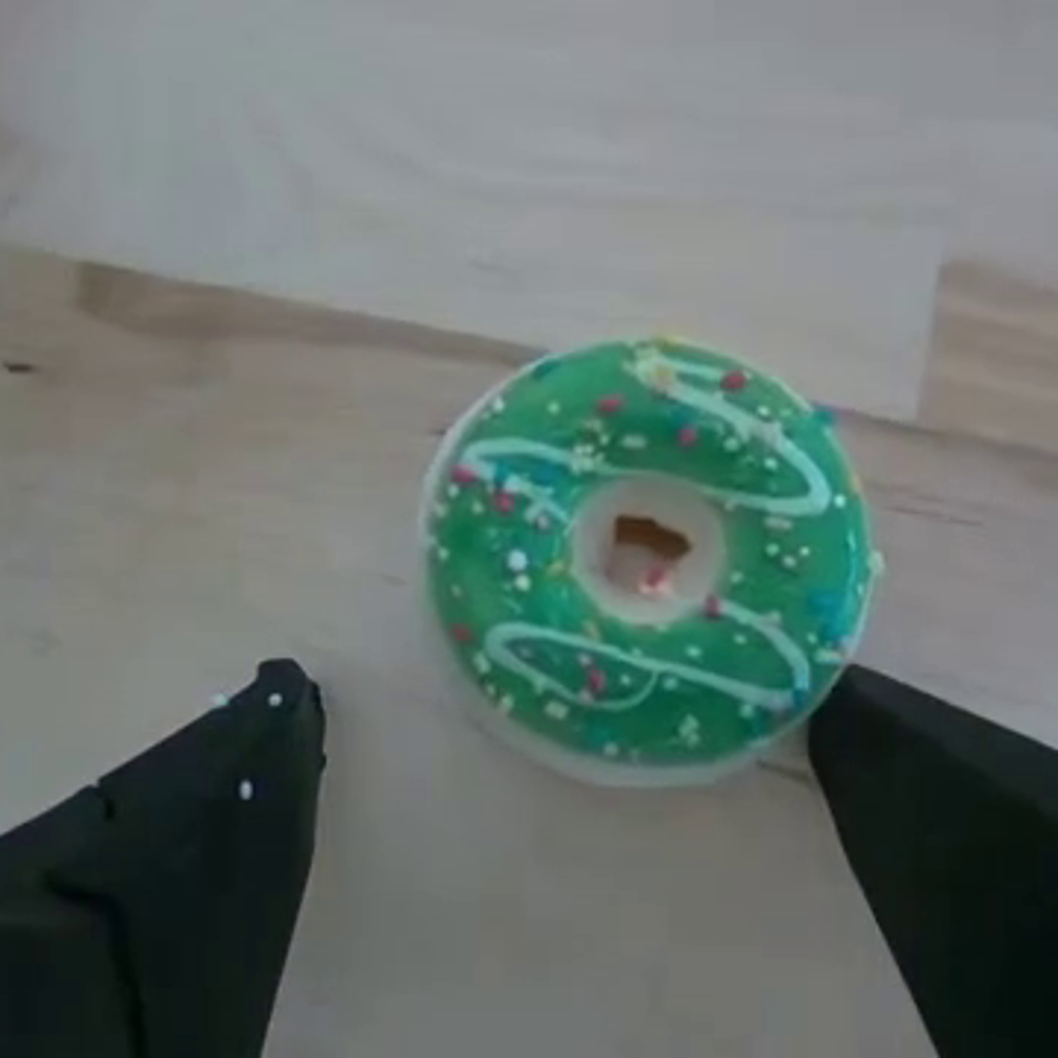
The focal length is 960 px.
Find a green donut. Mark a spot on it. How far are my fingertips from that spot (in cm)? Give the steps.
Where the fingertips would meet: at (573, 699), depth ≈ 10.9 cm
Green donut: at (645, 680), depth ≈ 9.1 cm
Forward = object depth - fingertip depth = 9.1 - 10.9 = -1.8 cm
Right of the fingertips ≈ 0.5 cm
Down from the fingertips ≈ -0.5 cm
Total distance = sqrt(forward^2 + right^2 + down^2) = sqrt((-1.8)^2 + 0.5^2 + (-0.5)^2) = 1.9 cm
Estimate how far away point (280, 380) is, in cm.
12.2
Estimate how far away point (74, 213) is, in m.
0.130
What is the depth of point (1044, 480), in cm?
11.0
